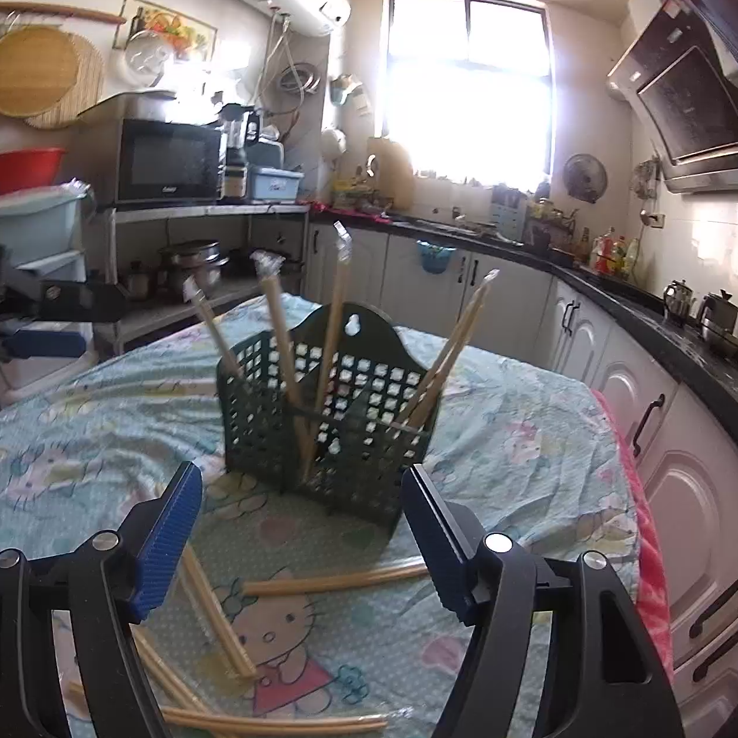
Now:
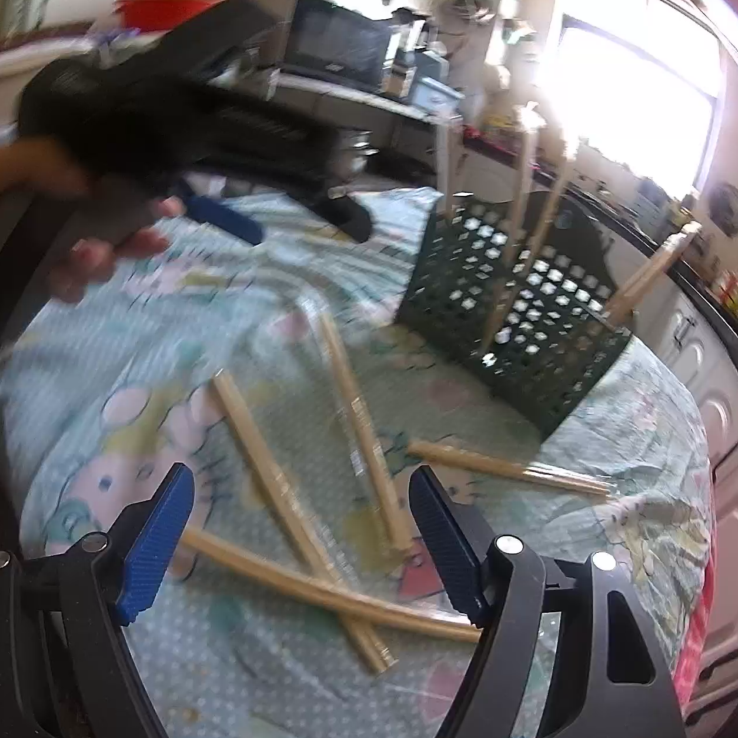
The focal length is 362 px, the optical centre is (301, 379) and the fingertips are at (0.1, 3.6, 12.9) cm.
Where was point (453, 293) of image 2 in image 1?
[263, 435]
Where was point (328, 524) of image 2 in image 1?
[185, 667]
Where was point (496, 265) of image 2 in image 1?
[287, 404]
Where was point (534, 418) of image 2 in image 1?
[376, 520]
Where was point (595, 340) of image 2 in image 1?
[398, 443]
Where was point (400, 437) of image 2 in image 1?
[235, 584]
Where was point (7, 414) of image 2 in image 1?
out of view
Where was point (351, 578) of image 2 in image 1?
[212, 704]
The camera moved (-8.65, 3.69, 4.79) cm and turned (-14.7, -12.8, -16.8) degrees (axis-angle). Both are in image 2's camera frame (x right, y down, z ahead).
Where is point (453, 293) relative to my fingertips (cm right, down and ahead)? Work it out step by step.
Match in image 1: (263, 435)
Lens distortion: too large to triangulate
Estimated depth ≈ 26.2 cm
Right of the camera ≈ 11.9 cm
Down from the camera ≈ -6.8 cm
Offset = (right, down, depth) − fingertips = (11.9, -6.8, 26.2) − (0.1, 3.6, 12.9) = (11.8, -10.4, 13.3) cm
Between the fingers? no
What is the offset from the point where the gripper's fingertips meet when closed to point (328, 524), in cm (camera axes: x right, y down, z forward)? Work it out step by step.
Match in image 1: (185, 667)
Lens distortion: too large to triangulate
Estimated depth ≈ 17.3 cm
Right of the camera ≈ 1.3 cm
Down from the camera ≈ 7.3 cm
Offset = (right, down, depth) − fingertips = (1.3, 7.3, 17.3) − (0.1, 3.6, 12.9) = (1.2, 3.7, 4.4) cm
Between the fingers? no
